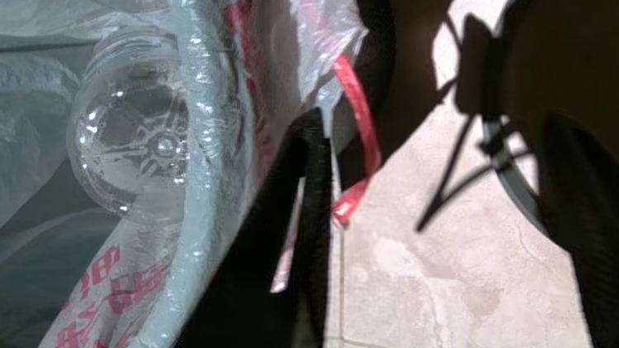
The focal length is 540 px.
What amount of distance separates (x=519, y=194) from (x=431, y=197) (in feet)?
0.231

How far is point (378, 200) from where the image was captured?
1.442ft

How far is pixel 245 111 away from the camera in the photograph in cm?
16.1

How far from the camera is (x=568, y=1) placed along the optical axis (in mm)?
334

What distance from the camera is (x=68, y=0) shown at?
11.26 inches

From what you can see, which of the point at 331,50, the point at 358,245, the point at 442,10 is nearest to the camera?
the point at 331,50

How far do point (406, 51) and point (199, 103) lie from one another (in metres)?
0.269

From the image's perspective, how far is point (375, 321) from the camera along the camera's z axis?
474 mm

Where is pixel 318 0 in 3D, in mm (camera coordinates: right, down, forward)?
(3, -58, 179)

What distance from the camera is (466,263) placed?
42.2 cm

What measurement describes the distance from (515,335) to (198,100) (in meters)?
0.366

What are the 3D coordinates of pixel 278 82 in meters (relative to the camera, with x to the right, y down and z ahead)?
(-0.010, -0.032, 0.188)

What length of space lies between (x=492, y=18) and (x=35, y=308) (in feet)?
1.032

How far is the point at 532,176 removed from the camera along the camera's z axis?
379 mm

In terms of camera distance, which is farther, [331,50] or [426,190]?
[426,190]

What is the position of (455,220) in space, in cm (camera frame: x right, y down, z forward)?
(11.6, 3.7, 41.5)

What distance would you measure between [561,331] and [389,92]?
0.233 meters

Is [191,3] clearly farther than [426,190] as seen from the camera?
No

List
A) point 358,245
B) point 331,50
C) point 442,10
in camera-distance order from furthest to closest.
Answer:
1. point 358,245
2. point 442,10
3. point 331,50

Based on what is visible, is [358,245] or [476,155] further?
[358,245]

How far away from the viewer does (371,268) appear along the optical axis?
0.461m

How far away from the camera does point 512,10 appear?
347mm

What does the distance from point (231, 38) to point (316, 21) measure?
37 mm
